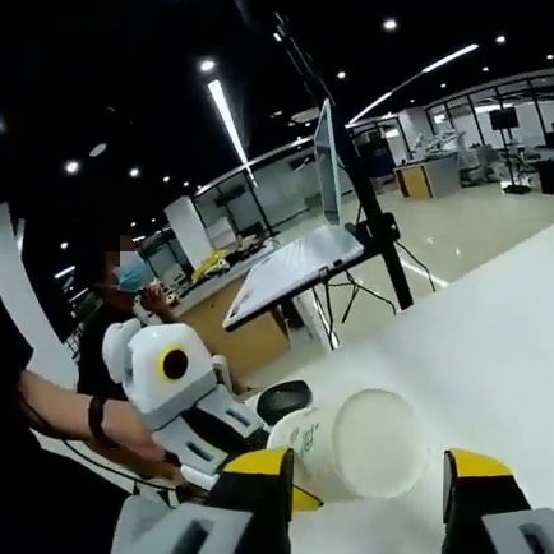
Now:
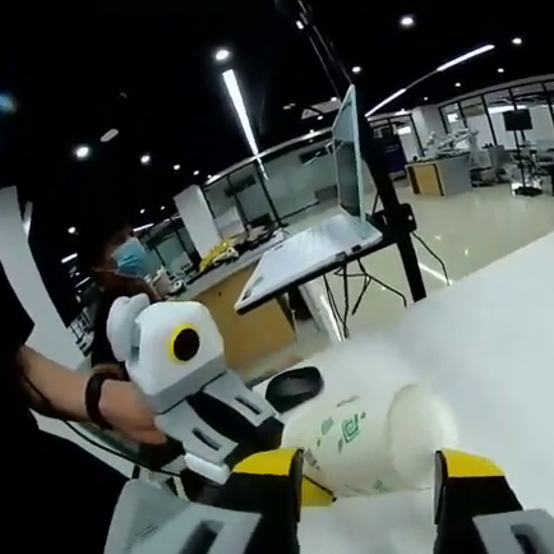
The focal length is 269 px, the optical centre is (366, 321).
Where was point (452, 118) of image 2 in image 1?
[439, 119]
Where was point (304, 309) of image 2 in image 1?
[296, 318]
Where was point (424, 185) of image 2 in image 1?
[413, 188]
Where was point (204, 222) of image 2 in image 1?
[196, 233]
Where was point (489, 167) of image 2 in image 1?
[477, 167]
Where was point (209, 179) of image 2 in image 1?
[199, 189]
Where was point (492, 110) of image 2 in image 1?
[478, 109]
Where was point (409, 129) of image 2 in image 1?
[396, 132]
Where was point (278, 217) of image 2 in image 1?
[269, 225]
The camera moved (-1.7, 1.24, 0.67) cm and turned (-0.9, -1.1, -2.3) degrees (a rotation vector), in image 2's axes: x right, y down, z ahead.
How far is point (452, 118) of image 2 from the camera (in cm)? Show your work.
Match in image 1: (439, 119)
Lens distortion: too large to triangulate
Estimated depth ≈ 462.4 cm
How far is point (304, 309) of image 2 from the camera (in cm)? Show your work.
Match in image 1: (296, 318)
Lens distortion: small
Corrected for the turn = (296, 318) rotated by (0.9, 1.1, 2.3) degrees = (302, 311)
Shift in x = 302 − 304 = -2 px, too small to triangulate
Estimated depth ≈ 217.8 cm
